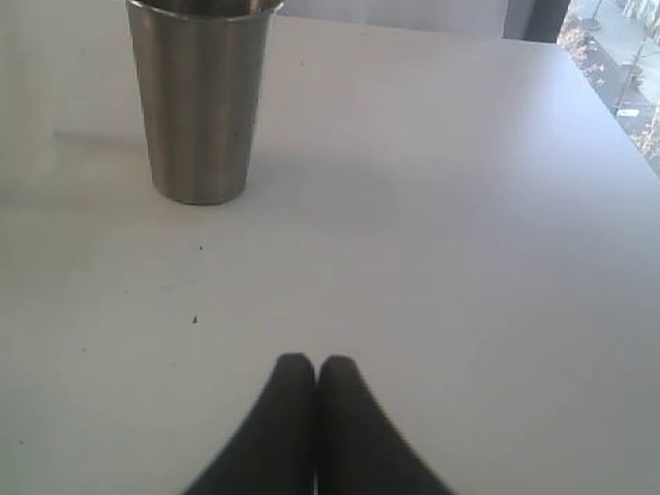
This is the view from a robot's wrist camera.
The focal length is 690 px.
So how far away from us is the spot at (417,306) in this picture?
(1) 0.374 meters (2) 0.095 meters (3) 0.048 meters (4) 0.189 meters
1
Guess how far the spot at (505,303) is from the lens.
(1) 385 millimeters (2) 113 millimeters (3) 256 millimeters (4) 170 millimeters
1
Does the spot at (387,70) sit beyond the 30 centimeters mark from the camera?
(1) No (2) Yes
2
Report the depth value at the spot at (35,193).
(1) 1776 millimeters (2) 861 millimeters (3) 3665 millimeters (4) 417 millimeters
4
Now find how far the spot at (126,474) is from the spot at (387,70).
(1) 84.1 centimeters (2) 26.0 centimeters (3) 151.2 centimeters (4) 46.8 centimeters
4
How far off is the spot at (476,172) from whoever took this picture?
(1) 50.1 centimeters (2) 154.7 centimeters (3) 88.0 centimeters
1
